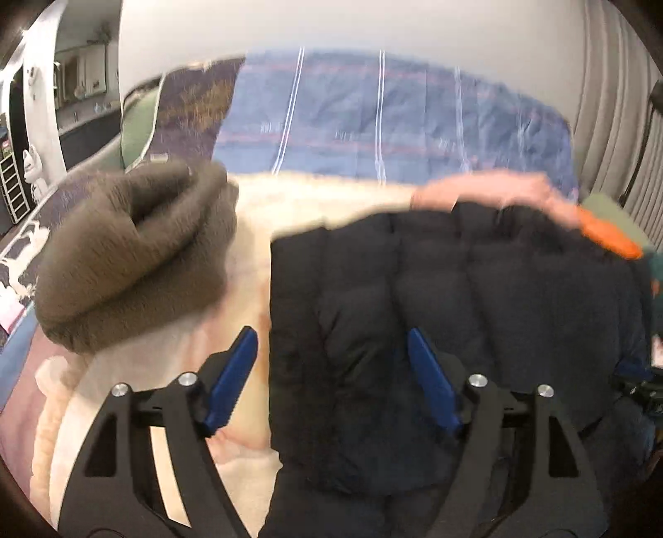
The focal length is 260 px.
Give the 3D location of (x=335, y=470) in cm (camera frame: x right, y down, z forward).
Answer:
(0.1, 11.6, 10.9)

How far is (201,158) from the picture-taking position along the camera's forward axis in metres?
0.78

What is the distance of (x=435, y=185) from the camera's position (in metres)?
0.44

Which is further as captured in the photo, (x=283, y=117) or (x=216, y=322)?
(x=283, y=117)

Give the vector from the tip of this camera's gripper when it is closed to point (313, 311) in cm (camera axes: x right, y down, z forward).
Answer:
(-1.3, -0.3, 3.6)

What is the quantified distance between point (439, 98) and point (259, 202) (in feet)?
2.60

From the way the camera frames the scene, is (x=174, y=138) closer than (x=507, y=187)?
No

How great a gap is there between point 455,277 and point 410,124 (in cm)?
81.0

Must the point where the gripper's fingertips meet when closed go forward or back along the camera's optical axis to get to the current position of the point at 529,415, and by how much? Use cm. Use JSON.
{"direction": "back", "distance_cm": 7.8}

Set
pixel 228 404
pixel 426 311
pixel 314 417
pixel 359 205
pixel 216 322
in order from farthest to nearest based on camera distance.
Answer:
pixel 359 205 > pixel 216 322 > pixel 426 311 > pixel 314 417 > pixel 228 404

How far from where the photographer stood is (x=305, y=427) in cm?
13.0

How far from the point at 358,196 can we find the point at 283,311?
0.43 m

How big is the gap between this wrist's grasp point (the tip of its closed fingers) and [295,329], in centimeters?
4.1

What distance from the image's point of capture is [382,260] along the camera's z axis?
18.1 centimetres

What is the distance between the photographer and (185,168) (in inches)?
10.27

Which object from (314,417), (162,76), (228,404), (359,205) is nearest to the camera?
(228,404)

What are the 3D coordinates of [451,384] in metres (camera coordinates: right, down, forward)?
(0.039, 0.040, 0.071)

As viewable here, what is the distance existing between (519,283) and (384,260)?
109mm

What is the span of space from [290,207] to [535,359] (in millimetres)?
469

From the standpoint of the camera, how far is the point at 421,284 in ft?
0.58

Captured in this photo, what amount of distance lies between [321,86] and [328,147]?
0.868 ft

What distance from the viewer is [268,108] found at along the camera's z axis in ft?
2.48

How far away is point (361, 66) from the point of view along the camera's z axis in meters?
0.75

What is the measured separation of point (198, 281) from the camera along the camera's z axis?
7.95 inches

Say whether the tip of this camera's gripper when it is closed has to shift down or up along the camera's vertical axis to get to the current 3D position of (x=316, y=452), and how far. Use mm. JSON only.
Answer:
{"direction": "down", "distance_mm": 75}

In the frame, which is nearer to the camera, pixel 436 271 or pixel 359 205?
pixel 436 271

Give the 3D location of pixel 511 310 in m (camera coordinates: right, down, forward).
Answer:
(0.126, 0.033, 0.148)
